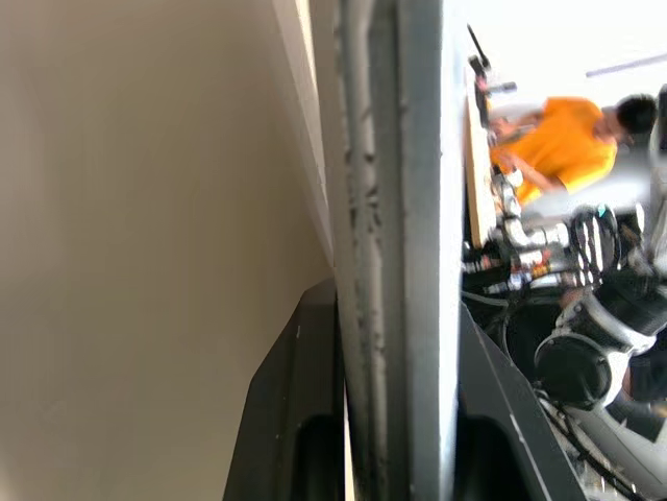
<question>Estimate the camera's range to point (x=642, y=442).</question>
<answer>35.5 centimetres</answer>
<question>Point (x=482, y=359) is how far from the camera?</question>
<answer>7.0 centimetres</answer>
<question>Point (x=306, y=340) is how far from the camera?</question>
<answer>6.9 centimetres</answer>
